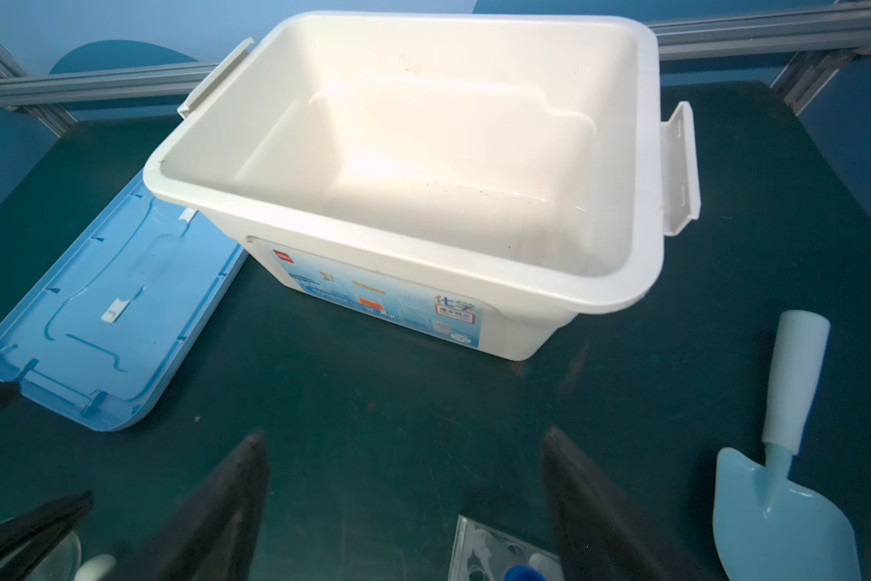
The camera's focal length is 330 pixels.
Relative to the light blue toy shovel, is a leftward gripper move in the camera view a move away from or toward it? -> Away from.
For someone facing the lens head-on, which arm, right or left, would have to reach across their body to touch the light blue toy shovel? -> Right.
